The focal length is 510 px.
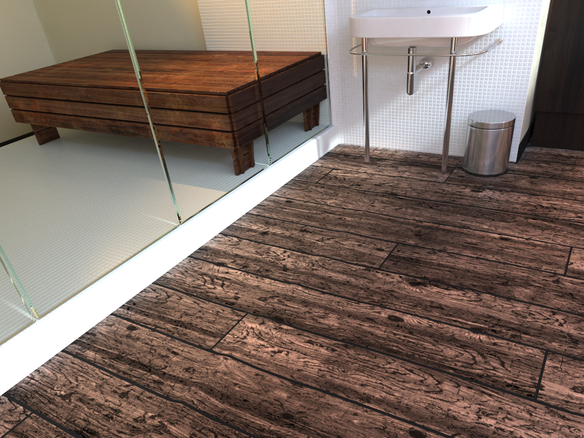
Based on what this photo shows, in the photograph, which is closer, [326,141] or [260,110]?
[260,110]

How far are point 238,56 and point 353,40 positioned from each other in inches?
34.0

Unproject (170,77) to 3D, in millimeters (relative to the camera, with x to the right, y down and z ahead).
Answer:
(-443, -592, 1847)

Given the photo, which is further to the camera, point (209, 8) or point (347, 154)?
point (347, 154)

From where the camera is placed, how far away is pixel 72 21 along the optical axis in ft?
4.85

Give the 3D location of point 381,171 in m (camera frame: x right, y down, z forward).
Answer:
(0.47, -0.36, 2.68)

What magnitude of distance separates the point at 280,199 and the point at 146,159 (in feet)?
2.70

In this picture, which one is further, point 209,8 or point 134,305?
point 209,8

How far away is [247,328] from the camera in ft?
5.49

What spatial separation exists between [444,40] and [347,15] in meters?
0.67

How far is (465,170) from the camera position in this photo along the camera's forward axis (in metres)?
2.57

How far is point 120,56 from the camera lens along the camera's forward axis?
1641 mm

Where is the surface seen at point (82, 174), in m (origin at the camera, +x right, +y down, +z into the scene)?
(-0.66, -0.20, 1.61)

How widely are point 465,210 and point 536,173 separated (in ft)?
1.80

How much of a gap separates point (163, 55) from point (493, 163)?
1.61m

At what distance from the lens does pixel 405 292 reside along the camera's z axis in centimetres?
176

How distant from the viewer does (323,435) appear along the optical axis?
130 cm

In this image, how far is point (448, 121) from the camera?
2377 mm

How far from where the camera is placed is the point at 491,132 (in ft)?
7.80

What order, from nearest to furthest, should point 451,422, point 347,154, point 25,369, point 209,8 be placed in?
point 451,422 → point 25,369 → point 209,8 → point 347,154

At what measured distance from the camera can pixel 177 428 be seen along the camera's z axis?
1357 millimetres

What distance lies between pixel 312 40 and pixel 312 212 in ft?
3.18

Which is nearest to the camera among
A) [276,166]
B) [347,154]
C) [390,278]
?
[390,278]
